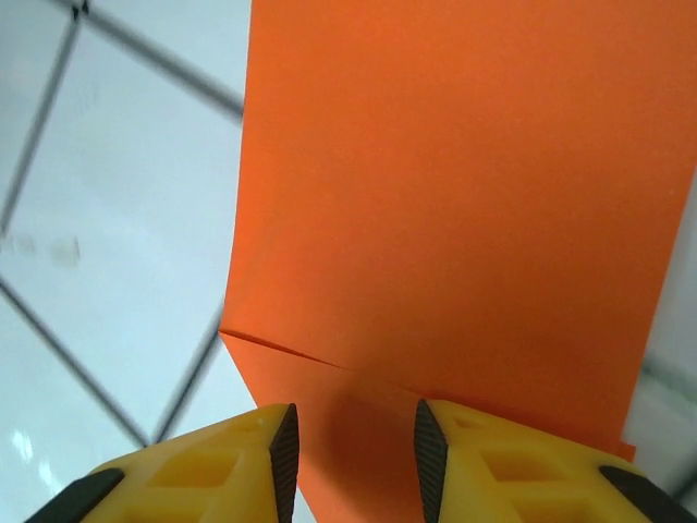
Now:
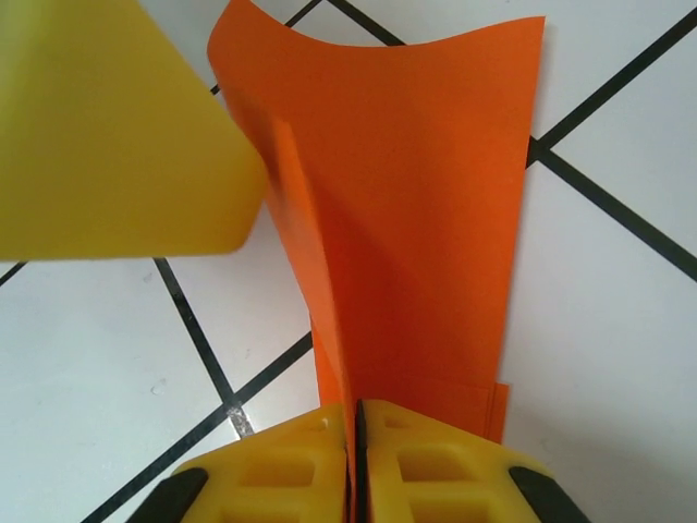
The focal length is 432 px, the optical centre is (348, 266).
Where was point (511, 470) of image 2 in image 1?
on the gripper
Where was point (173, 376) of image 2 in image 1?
[104, 441]
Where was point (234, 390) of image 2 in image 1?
[150, 442]
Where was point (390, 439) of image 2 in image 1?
on the gripper
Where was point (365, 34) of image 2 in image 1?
[133, 57]
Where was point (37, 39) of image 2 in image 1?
out of view
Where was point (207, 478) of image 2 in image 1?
on the gripper
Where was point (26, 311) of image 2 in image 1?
out of view
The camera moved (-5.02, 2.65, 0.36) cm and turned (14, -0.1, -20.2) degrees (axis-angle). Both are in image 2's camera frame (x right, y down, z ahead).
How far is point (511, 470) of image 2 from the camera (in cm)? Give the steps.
In image 1: it moves with the camera, so can't triangulate
Depth by eye ≈ 6.3 cm
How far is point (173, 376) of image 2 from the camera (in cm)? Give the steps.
In image 1: (104, 441)
Lens distortion: small
Without the rotation = (104, 441) rotated by (-14, 0.1, 20.2) degrees = (7, 464)
Parallax in x = 7 − 173 = -166 px
Pixels from centre = 7 − 348 = -341 px
Depth = (focal length × move right − pixels from centre × move ahead) ÷ parallax = (432 × (-5.02) − (-341) × 0.36) ÷ (-166) = (-2168.64 − (-122.76)) ÷ (-166) = -2045.88 ÷ (-166) = 12.3 cm
